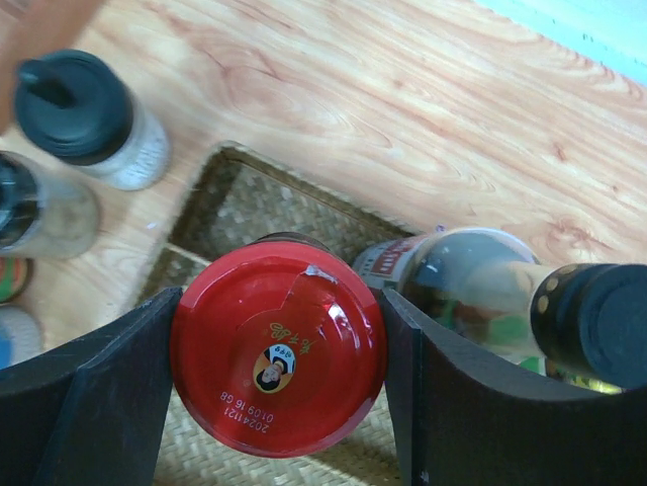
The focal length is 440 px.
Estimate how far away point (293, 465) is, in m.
0.340
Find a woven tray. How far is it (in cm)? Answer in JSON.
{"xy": [253, 199], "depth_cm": 35.0}
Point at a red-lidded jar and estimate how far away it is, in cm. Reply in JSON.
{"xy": [279, 331], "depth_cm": 12.5}
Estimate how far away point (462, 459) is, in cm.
7.2
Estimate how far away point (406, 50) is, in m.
0.366
